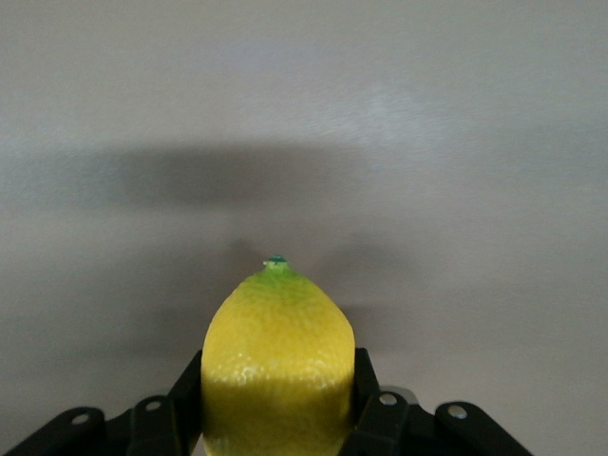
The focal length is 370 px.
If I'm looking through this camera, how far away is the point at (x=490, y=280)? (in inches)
About 7.8 in
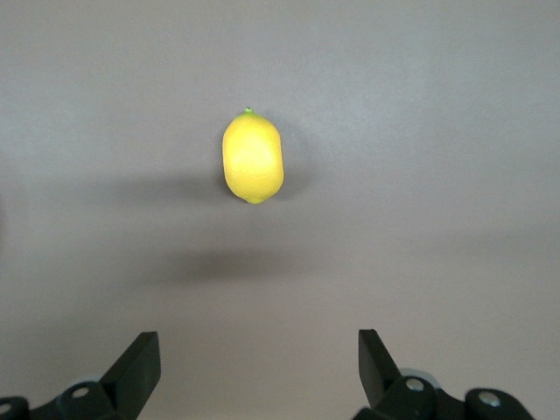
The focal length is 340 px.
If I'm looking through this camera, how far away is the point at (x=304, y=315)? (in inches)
About 15.8 in
